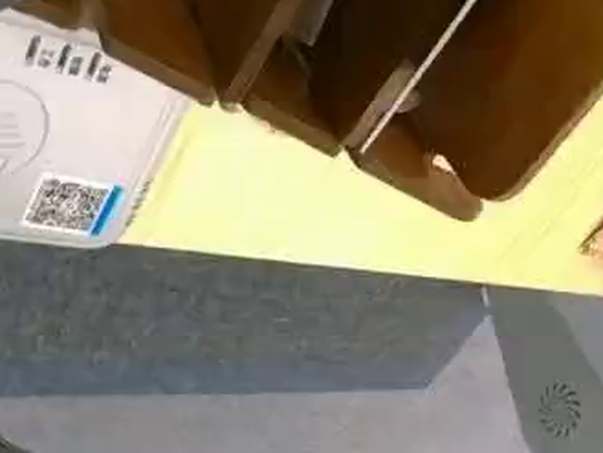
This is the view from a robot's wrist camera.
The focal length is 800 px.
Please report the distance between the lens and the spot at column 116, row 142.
~26.6 centimetres

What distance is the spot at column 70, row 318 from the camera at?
~155.0 centimetres

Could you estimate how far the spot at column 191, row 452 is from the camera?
~204.8 centimetres

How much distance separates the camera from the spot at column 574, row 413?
~125.4 centimetres

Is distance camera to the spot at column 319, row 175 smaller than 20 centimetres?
no

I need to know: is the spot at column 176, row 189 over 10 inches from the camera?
yes

